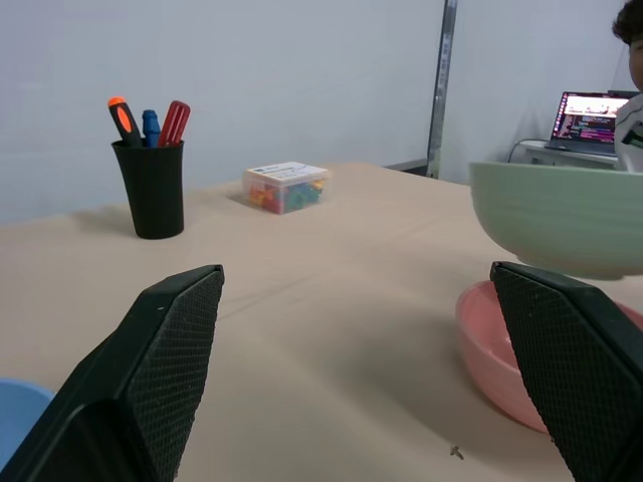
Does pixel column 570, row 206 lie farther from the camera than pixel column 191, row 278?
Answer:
Yes
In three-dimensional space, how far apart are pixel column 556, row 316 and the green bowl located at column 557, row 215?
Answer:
0.170 metres
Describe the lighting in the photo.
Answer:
The lighting is fairly even and soft, with faint shadows around the objects.
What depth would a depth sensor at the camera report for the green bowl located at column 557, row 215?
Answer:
0.218 metres
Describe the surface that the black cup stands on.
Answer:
The black cup stands on a smooth, pale beige tabletop.
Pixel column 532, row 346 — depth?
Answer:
0.083 metres
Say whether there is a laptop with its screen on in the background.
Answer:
Yes, a laptop with a lit screen is in the background on the right.
